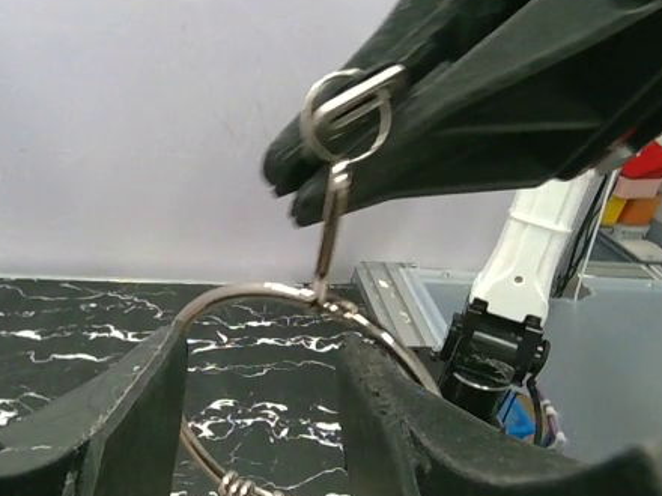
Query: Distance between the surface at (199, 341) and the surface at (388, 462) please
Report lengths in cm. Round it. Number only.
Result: 59
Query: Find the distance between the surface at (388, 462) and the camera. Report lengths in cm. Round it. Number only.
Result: 8
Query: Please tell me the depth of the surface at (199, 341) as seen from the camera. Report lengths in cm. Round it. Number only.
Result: 65
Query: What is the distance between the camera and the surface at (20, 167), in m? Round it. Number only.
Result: 0.68
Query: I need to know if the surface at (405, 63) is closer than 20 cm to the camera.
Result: yes
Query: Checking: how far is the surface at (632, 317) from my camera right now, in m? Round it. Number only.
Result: 0.87
